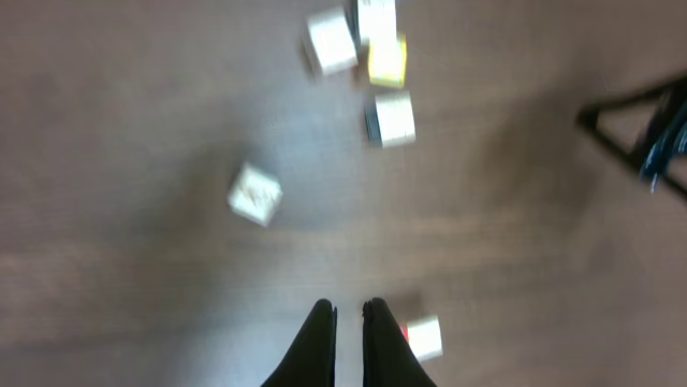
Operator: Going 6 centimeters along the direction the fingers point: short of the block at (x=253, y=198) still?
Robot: yes
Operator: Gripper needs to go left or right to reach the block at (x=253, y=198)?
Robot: left
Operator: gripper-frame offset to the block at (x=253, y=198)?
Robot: 6.6 centimeters left, 4.4 centimeters down, 15.9 centimeters forward
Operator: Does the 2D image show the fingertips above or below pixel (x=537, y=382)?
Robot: above
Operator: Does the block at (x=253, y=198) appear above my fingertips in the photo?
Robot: yes
